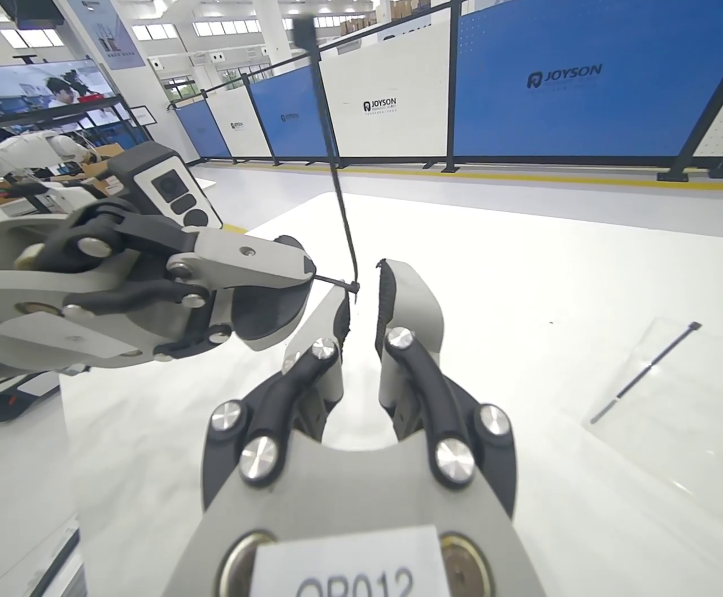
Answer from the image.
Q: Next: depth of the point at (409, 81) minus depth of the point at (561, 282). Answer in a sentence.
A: The range offset of the point at (409, 81) beyond the point at (561, 282) is 1.77 m.
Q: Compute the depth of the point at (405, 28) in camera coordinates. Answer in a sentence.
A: From the viewpoint of this photo, the point at (405, 28) is 1.87 m away.
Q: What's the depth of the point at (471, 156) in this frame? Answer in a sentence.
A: The camera sees the point at (471, 156) at a depth of 2.14 m.
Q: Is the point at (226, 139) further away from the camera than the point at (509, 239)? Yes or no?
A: Yes.
